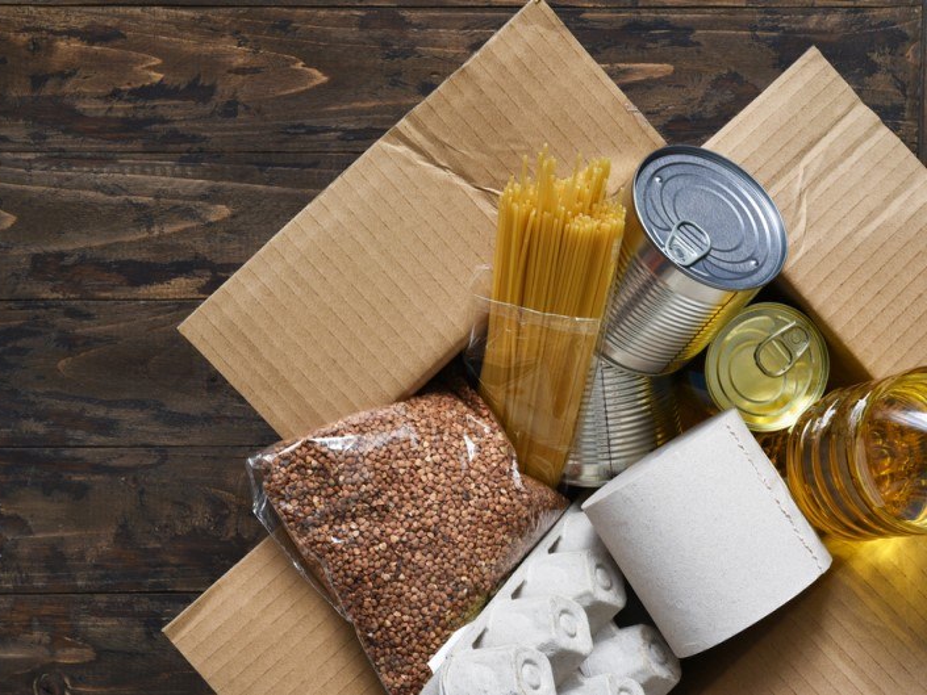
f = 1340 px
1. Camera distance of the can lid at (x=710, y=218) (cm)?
58.5
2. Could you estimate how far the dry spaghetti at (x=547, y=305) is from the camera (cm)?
59.0
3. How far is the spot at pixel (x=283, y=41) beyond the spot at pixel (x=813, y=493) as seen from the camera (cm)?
22.4
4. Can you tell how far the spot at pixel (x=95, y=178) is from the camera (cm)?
82.3
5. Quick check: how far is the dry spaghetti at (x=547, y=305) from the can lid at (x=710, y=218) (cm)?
8.0
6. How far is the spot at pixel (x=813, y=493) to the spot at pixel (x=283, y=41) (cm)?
42.4
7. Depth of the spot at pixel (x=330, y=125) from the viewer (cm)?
81.8
